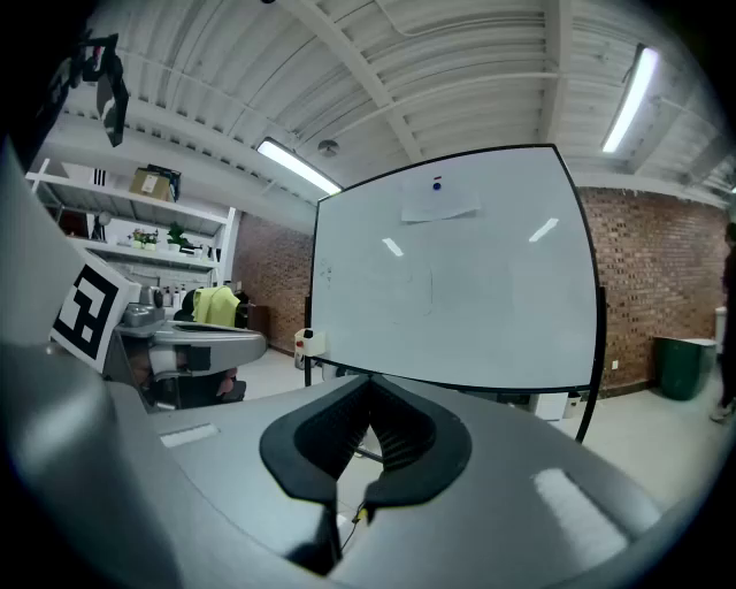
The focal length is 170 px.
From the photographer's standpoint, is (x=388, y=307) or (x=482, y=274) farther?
(x=388, y=307)

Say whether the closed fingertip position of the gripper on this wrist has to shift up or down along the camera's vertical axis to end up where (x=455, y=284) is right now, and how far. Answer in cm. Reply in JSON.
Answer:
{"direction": "up", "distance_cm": 7.1}

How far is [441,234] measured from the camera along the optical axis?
56.2 cm

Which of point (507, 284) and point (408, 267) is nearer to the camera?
point (507, 284)

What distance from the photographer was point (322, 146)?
1263 mm

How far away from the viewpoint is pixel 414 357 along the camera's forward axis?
1.883 ft

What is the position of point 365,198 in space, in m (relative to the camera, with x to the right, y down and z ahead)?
(-0.019, -0.423, 0.743)

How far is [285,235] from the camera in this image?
3780mm

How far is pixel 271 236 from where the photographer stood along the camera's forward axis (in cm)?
410.3

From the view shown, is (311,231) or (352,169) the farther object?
(311,231)

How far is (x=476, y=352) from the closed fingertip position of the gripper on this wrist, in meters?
0.524

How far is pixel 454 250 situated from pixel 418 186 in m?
0.303

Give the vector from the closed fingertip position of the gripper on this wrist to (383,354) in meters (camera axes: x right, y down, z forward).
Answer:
(0.061, 0.192, 0.527)

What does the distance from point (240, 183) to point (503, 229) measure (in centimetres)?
278.5

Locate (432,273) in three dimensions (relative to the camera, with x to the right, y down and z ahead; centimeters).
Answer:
(21.7, -5.8, 56.9)

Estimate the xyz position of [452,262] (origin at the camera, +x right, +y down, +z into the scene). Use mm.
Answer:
(274, -91, 537)

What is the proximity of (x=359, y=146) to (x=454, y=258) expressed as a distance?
6.214 ft

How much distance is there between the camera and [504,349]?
17.11 inches

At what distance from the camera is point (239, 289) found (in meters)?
4.841

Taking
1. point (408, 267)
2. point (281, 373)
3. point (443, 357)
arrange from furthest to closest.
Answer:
point (281, 373) > point (408, 267) > point (443, 357)

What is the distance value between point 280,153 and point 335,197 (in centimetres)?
104.0

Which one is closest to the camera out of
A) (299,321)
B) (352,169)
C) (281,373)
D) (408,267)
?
(408,267)

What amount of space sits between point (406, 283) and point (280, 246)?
4.116 metres

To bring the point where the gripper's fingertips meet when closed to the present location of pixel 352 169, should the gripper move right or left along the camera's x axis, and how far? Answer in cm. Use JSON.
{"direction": "left", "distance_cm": 21.5}

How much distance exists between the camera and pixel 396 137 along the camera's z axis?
4.885 ft

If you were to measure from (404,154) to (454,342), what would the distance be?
217.1 centimetres

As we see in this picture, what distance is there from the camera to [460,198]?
531 millimetres
